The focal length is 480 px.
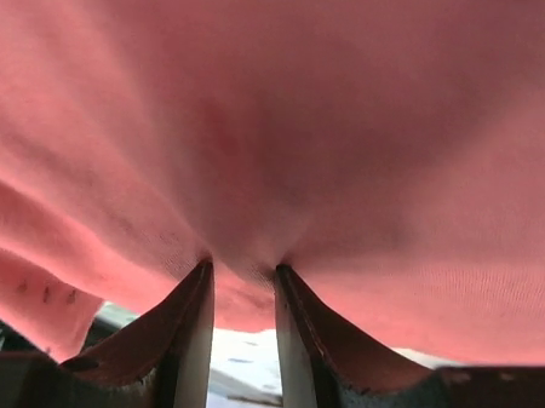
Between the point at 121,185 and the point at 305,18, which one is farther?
the point at 121,185

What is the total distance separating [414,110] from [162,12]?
5.0cm

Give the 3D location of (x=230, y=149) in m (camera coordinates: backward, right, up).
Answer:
(-0.110, -0.010, 0.013)

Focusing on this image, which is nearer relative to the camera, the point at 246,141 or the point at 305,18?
the point at 305,18

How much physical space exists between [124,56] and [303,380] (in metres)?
0.070

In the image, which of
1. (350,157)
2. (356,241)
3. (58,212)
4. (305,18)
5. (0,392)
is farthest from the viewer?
(58,212)

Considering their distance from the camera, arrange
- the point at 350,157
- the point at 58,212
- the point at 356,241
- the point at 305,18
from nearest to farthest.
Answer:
the point at 305,18, the point at 350,157, the point at 356,241, the point at 58,212

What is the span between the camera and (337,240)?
13.1 cm

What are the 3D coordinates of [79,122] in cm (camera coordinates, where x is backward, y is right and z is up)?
(-11.7, -4.9, 2.0)

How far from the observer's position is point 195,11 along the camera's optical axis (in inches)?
3.27

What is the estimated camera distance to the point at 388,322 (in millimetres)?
165

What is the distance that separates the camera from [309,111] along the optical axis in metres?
0.097

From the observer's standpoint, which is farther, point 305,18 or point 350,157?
point 350,157

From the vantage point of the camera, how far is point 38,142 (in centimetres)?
12.7

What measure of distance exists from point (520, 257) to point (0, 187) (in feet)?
0.509

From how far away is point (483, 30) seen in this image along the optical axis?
76 mm

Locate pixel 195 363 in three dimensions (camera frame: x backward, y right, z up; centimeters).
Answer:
(-10.0, -1.6, -3.4)

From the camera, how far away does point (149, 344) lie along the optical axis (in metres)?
0.080

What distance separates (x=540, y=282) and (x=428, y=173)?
48 mm

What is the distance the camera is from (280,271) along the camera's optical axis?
13.1 cm

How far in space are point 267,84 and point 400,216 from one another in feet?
0.158

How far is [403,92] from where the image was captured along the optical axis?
0.089 meters

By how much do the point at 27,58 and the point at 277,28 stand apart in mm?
60
